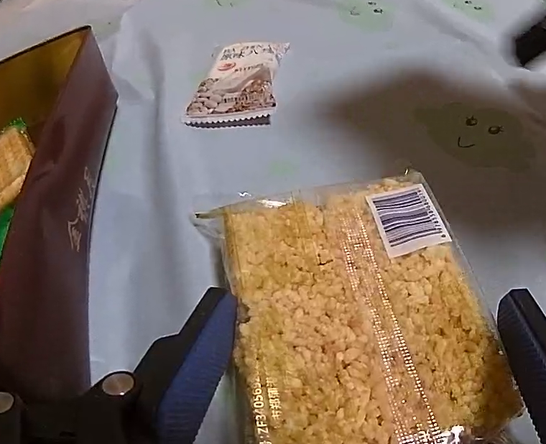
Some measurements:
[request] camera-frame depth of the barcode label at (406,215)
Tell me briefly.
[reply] Somewhere near 13.1 centimeters.
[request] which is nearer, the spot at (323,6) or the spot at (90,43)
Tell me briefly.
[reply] The spot at (90,43), I think.
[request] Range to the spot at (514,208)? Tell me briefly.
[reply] 16.0 centimeters, roughly.
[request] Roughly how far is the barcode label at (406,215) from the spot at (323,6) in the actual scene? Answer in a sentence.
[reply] My estimate is 26.0 centimeters.
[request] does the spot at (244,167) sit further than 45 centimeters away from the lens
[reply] No
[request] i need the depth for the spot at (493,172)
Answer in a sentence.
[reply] It's about 17.6 centimeters away.
